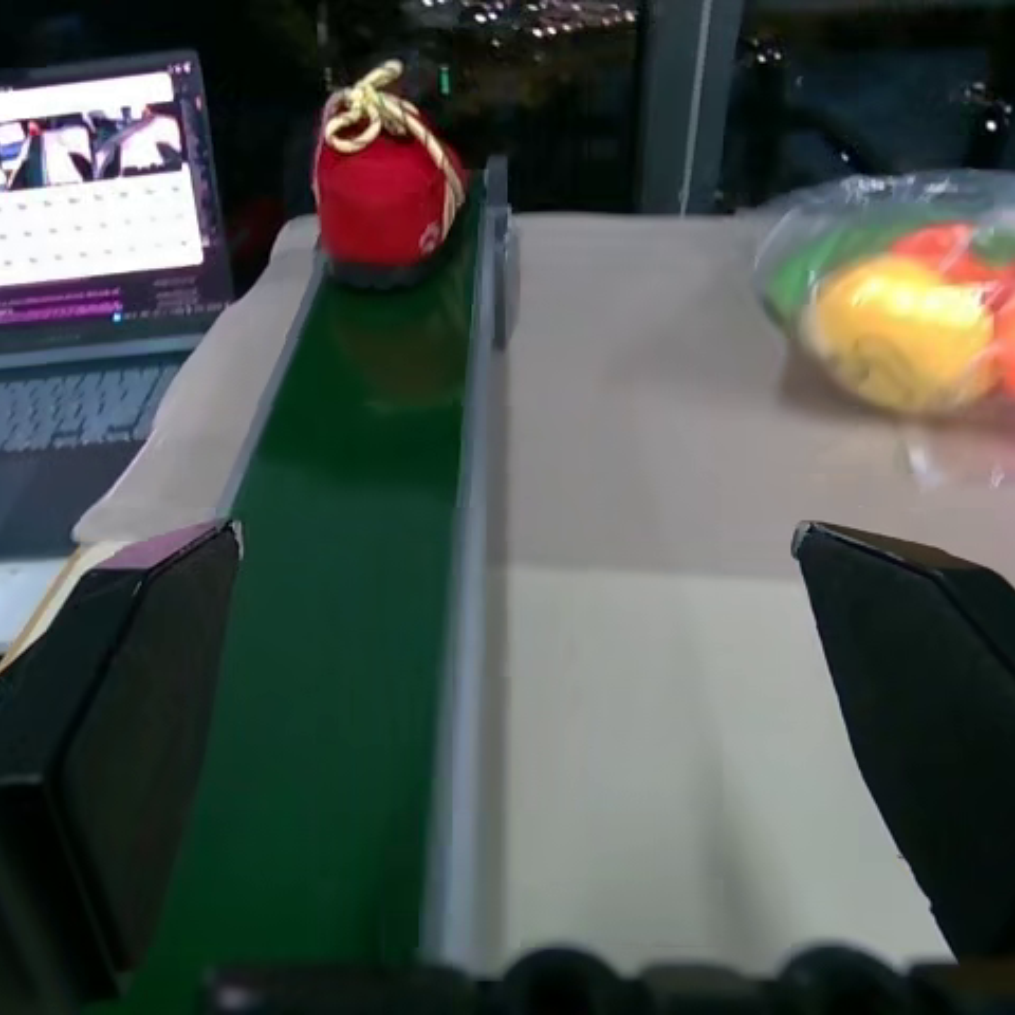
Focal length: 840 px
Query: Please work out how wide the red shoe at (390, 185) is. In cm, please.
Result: approximately 6.0 centimetres
